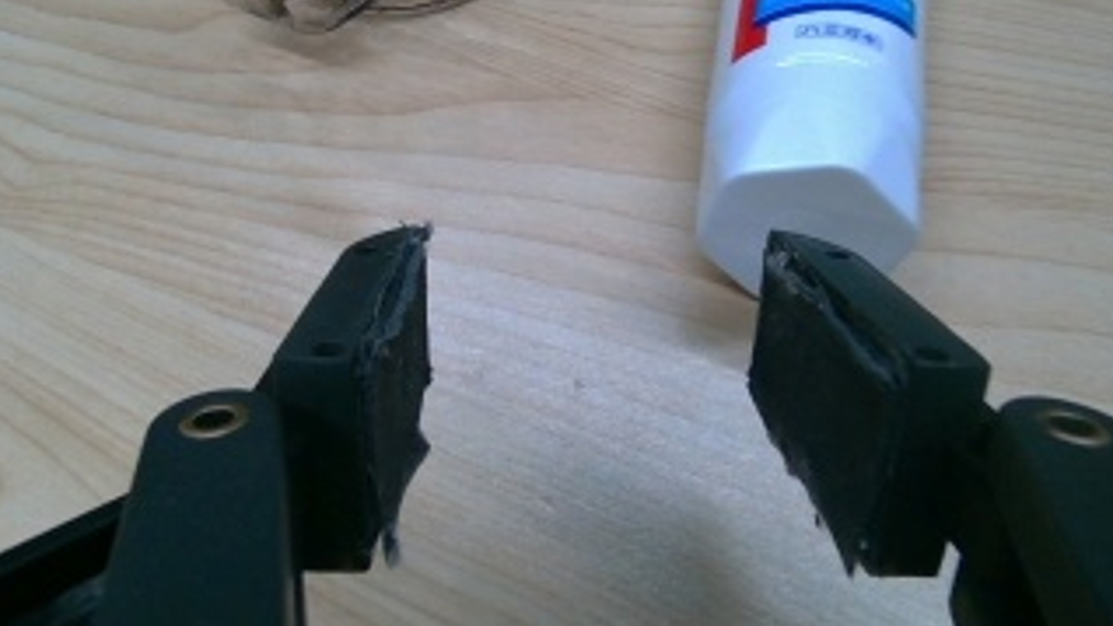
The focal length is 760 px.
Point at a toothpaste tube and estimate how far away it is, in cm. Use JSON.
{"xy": [813, 159], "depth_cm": 11.9}
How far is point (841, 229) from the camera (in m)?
0.125
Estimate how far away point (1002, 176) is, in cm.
16.3
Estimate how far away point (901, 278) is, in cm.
15.1
